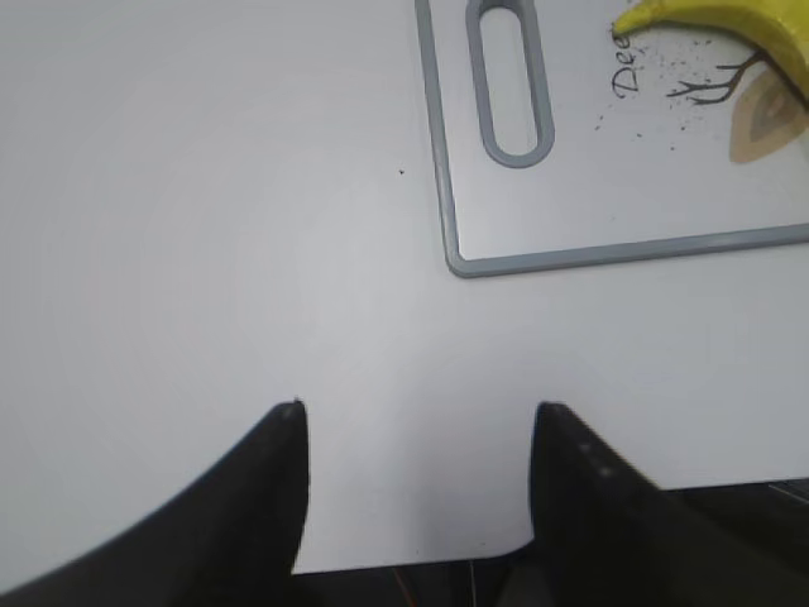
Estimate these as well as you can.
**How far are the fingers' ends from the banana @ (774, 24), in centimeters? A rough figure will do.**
32 cm in a straight line.

